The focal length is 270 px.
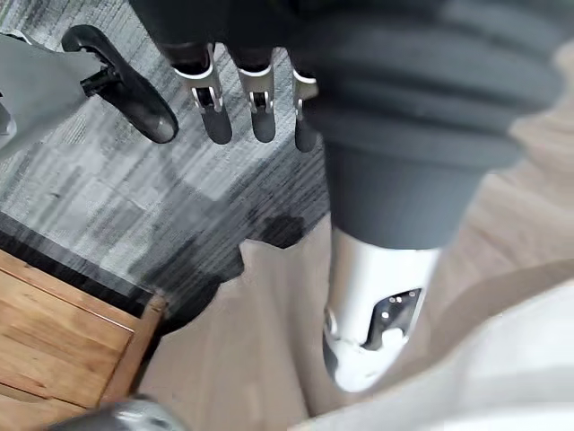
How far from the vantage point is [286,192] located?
1.998 ft

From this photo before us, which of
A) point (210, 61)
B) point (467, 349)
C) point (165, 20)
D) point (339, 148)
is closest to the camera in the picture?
point (339, 148)

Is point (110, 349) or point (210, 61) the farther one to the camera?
point (110, 349)

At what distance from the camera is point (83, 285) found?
0.652m

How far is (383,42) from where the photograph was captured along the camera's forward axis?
1.79 inches

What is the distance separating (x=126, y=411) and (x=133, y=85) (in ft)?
1.611

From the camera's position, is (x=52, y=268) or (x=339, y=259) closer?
(x=339, y=259)

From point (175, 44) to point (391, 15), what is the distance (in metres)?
0.078

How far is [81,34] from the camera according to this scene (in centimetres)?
42.0

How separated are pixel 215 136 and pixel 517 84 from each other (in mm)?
154

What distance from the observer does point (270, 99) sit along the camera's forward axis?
161 millimetres

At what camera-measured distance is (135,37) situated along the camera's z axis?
0.457 m

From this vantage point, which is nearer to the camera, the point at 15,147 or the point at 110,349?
the point at 15,147

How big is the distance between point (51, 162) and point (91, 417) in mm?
622

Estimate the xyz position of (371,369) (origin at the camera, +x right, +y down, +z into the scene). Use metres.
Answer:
(0.022, 0.042, 0.079)

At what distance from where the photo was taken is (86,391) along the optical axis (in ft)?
1.535

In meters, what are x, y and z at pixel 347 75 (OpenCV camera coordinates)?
(0.010, -0.028, 0.051)

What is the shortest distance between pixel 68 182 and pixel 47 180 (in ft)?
0.129

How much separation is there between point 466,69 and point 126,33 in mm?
592

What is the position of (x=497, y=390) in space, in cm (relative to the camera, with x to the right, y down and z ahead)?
(10.3, 8.5, 13.8)

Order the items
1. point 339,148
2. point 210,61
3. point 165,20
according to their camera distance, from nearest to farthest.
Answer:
1. point 339,148
2. point 165,20
3. point 210,61

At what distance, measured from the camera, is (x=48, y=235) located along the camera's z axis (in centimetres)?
59.9

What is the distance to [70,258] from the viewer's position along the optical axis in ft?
2.052
